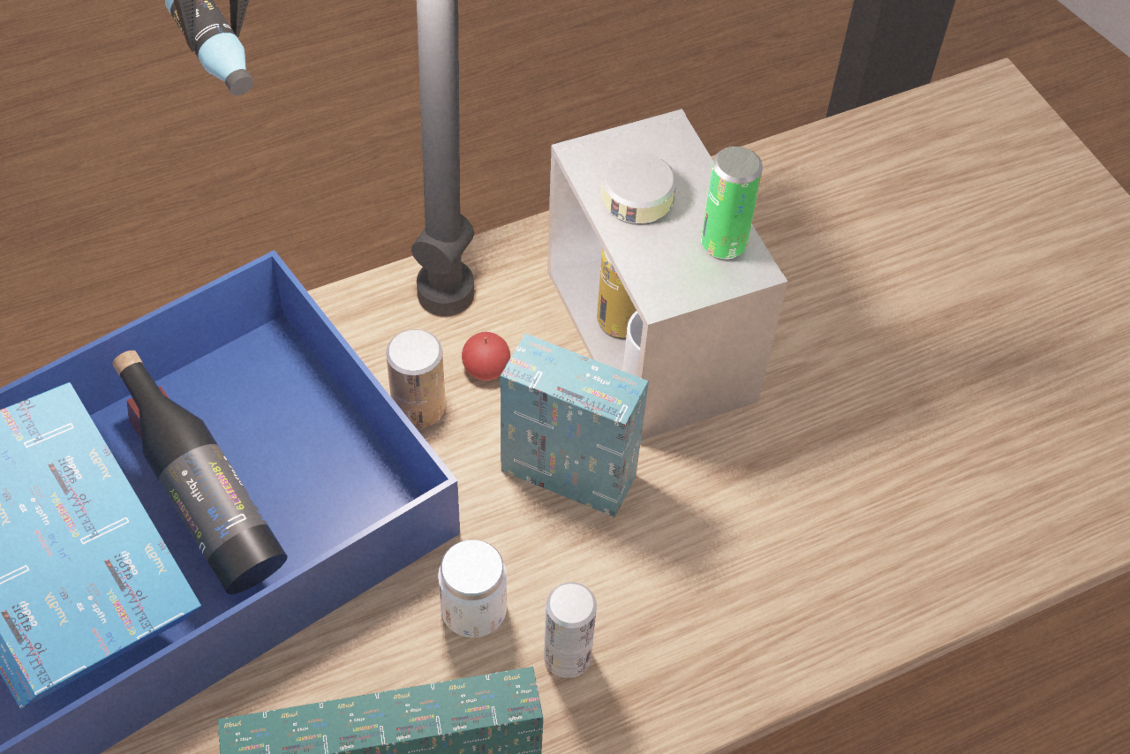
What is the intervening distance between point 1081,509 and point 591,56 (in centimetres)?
186.6

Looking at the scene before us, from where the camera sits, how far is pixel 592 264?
2.007 metres

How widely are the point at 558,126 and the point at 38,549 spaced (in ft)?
6.271

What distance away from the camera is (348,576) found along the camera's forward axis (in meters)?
1.686

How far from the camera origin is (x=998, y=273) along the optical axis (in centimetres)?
203.5

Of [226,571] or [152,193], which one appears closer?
[226,571]

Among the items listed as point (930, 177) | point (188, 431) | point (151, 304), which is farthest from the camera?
point (151, 304)

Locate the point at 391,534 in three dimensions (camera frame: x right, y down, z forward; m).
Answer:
(-0.191, 0.173, 1.680)

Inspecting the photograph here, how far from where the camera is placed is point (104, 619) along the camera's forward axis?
1572 mm

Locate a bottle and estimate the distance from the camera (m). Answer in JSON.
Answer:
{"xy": [201, 485], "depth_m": 1.670}

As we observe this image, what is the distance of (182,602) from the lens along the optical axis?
1.624m

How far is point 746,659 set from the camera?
67.13 inches

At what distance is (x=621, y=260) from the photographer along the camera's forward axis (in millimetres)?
1716

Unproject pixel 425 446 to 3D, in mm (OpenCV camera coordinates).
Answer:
(-157, 78, 1711)

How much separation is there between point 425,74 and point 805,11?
6.714ft

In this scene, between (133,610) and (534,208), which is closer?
(133,610)

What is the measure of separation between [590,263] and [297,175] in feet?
4.324

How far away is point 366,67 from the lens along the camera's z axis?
10.971 ft
